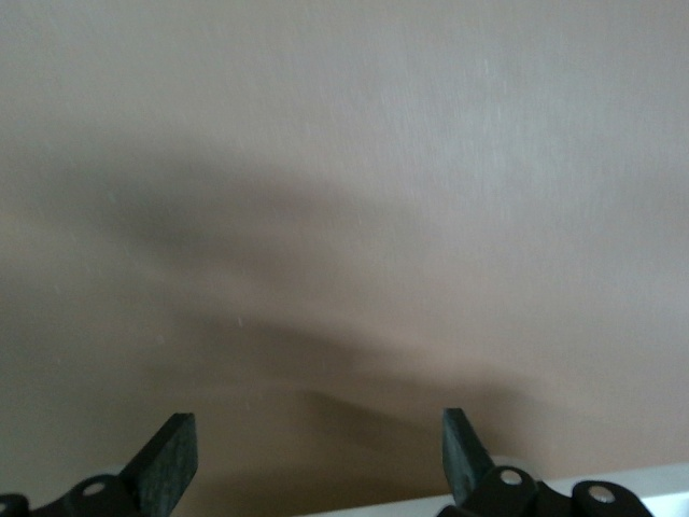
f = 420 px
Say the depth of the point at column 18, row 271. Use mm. I'd say 187 millimetres.
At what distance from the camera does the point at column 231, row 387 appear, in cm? 20.3 centimetres from the camera.
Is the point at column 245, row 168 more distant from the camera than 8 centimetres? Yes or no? yes
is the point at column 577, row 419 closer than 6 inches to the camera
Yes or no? no
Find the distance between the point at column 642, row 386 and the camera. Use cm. Roughly 20.6 centimetres.
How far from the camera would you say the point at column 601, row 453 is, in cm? It's 21.5 centimetres away.
